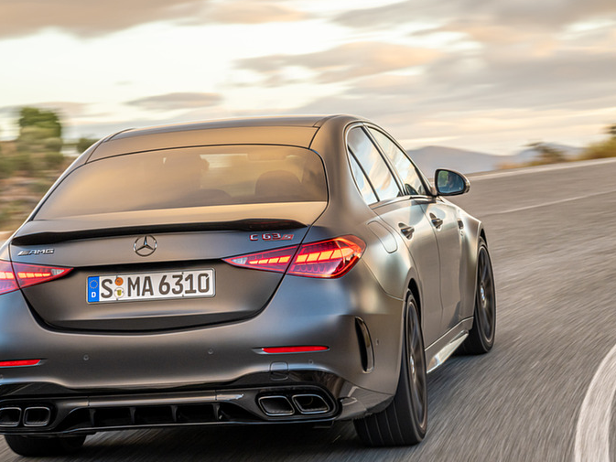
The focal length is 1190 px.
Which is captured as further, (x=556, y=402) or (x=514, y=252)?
(x=514, y=252)

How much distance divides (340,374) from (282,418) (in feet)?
1.00

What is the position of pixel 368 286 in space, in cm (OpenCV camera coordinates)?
(26, 24, 511)

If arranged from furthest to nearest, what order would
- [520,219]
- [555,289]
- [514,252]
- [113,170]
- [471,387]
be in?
1. [520,219]
2. [514,252]
3. [555,289]
4. [471,387]
5. [113,170]

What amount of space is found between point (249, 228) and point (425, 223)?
1.80 meters

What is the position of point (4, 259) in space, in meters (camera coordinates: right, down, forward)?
(-1.36, 0.13, 5.26)

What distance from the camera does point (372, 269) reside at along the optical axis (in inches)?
204

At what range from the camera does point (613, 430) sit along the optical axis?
18.6ft

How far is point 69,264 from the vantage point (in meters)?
5.05

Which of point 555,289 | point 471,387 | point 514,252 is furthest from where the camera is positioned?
point 514,252

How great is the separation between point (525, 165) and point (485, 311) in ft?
84.1

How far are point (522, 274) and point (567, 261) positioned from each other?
100 cm

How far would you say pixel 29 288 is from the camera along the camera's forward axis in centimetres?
510

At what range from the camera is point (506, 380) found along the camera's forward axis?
7.06 meters

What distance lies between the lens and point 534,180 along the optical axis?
25892 mm

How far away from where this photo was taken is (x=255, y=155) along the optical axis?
5.77 meters

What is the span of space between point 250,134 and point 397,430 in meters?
1.64

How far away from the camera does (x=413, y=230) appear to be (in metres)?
6.17

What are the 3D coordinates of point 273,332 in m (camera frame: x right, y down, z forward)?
(-0.14, 0.42, 4.89)

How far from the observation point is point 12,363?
505 cm

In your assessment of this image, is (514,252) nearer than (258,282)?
No

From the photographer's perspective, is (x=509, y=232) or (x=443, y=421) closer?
(x=443, y=421)

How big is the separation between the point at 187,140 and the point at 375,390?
66.2 inches
